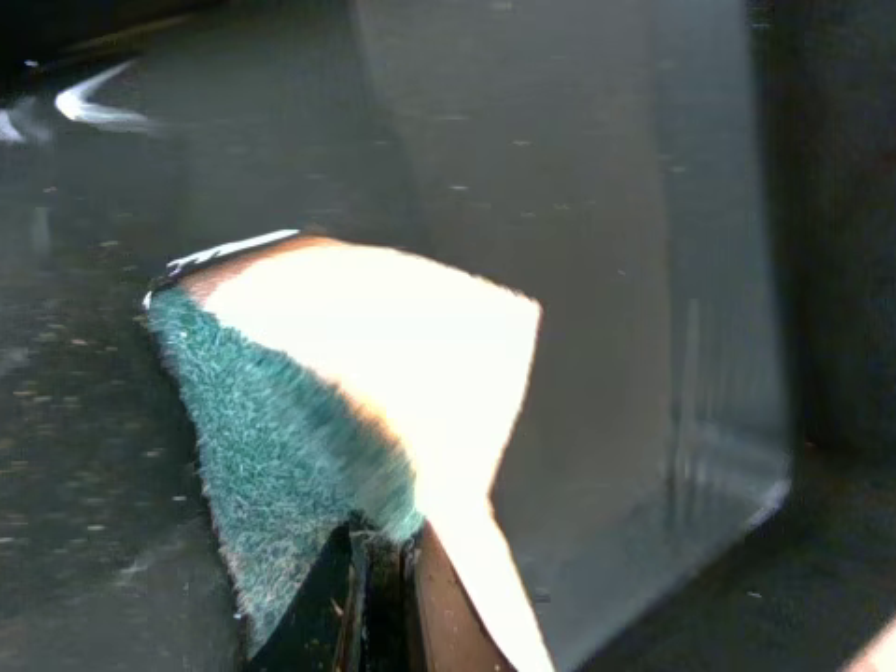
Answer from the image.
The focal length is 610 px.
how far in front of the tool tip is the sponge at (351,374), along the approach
2.2 cm.
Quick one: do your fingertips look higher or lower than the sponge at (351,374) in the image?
Lower.
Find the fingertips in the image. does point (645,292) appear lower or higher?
Higher.
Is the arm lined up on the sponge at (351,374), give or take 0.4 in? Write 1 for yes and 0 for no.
0
